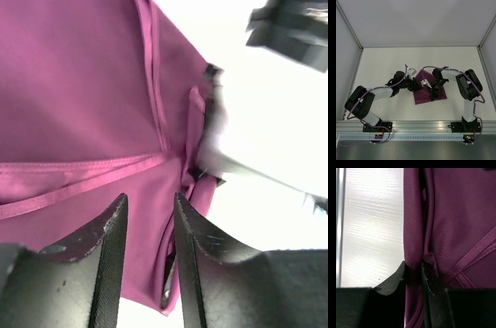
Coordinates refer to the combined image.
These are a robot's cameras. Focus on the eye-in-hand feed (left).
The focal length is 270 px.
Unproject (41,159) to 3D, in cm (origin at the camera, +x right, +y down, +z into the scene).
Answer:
(-8.9, -0.3, 19.1)

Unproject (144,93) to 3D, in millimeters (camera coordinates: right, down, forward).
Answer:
(-19, -67, 254)

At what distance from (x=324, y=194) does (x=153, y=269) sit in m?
0.168

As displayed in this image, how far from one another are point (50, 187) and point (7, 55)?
10.1cm

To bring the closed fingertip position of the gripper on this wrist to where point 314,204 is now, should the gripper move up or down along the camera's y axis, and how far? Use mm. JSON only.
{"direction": "down", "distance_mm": 41}

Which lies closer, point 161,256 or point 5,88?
point 5,88

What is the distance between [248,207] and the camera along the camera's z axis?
31.8cm

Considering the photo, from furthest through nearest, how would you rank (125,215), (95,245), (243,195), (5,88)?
(243,195) > (5,88) > (125,215) > (95,245)

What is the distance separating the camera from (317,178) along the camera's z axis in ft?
0.293

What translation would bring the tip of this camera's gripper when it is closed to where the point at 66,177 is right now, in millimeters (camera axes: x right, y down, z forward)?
(-64, -9, 49)

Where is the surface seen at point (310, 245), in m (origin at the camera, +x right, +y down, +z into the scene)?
(0.201, 0.113, 0.375)

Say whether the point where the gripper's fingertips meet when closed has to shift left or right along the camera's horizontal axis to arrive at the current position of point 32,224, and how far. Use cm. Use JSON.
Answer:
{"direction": "left", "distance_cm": 8.1}

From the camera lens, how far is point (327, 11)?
14.4cm

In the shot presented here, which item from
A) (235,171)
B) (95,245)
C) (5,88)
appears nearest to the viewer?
(95,245)

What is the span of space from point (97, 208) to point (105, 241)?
12.9cm

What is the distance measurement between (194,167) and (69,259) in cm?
19.9

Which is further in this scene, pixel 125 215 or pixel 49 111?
pixel 49 111

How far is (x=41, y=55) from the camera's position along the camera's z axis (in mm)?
203

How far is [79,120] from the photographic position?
21.2cm

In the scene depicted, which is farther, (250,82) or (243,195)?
(243,195)

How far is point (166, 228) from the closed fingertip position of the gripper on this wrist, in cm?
9.6

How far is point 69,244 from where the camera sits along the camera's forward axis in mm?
81

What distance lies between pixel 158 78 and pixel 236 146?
19.1 centimetres

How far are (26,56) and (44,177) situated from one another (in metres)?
0.093

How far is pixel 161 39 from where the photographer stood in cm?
27.4

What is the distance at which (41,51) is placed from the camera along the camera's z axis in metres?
0.203

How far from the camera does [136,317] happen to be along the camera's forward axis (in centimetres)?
21.5
